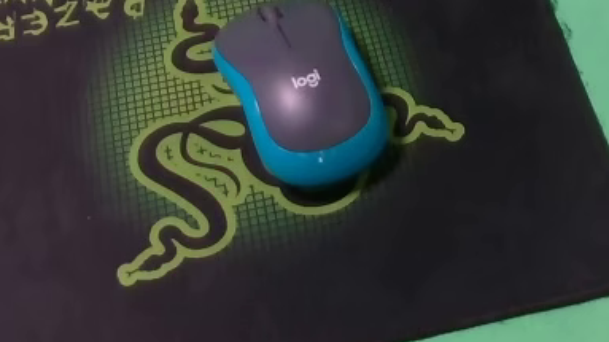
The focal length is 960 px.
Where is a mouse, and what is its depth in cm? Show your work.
Location: (290, 61)
Edges: (246, 119), (364, 63)
Span in the image = sqrt((364 - 246)^2 + (119 - 63)^2) = 131 px
True span: about 5.1 cm
Depth = focal length * true span / span in the image = 960 * 5.1 / 131 = 37.4 cm
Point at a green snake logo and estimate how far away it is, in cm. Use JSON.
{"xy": [194, 156], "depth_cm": 39.1}
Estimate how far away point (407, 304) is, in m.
0.353
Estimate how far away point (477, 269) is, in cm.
35.8
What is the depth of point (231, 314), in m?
0.355
